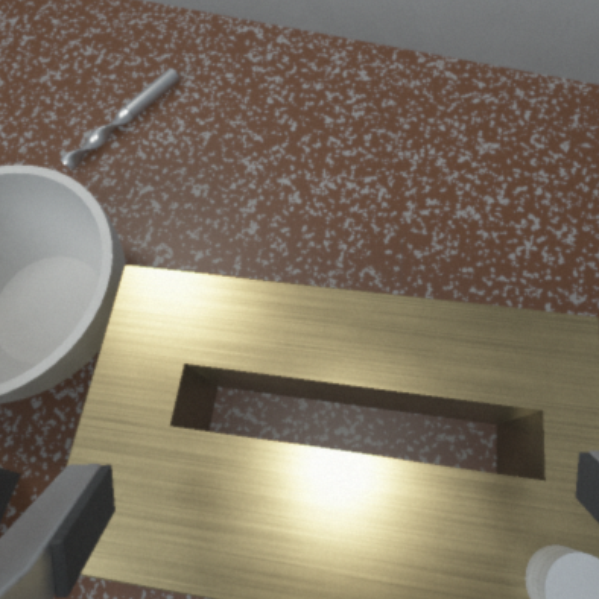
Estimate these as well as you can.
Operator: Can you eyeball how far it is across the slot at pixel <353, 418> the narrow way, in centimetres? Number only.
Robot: 1.8
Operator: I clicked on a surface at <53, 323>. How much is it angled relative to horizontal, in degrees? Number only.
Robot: 0
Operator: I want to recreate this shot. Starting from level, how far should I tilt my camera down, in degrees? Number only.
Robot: 71
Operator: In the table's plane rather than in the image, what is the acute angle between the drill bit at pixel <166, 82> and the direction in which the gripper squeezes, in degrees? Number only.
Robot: 46
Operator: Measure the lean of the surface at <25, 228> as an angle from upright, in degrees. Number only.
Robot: 33
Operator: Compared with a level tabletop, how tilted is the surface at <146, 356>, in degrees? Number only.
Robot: 0
